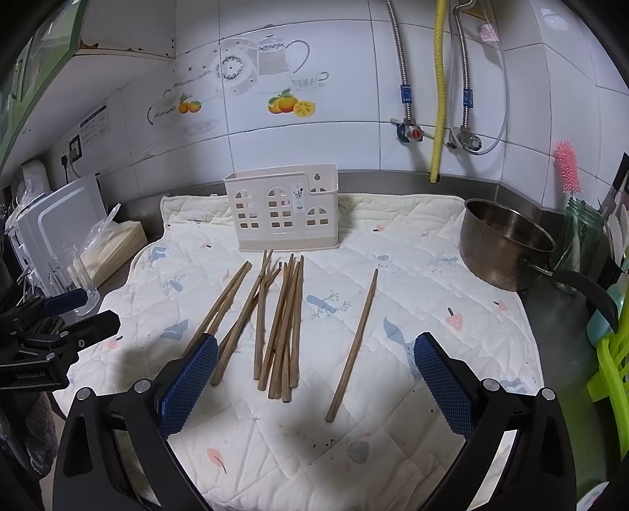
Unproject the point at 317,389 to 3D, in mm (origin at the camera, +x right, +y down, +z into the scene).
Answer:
(3, 117, 212)

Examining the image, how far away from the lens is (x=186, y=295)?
1.139 ft

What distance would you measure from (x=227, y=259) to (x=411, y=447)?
0.40 metres

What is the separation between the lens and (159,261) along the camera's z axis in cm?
43.8

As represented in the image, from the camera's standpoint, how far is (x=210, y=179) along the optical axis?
52.4 cm

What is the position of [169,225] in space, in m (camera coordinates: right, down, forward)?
(-0.370, -0.109, 0.536)

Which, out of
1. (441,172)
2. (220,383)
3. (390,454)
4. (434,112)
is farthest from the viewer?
(441,172)

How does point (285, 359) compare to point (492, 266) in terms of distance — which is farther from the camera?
point (492, 266)

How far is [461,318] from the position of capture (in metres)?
0.26

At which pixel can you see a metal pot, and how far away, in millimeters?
(505, 245), 260 millimeters

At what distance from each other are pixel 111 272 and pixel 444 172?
2.675 ft

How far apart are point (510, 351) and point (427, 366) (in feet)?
0.73

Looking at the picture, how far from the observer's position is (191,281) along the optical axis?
1.237 ft

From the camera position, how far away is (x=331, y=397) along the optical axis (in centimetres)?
20.3

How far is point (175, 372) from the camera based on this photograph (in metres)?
0.07

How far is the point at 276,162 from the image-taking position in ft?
1.62

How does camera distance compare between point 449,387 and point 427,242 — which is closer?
point 449,387

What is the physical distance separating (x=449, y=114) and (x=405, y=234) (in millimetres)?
283
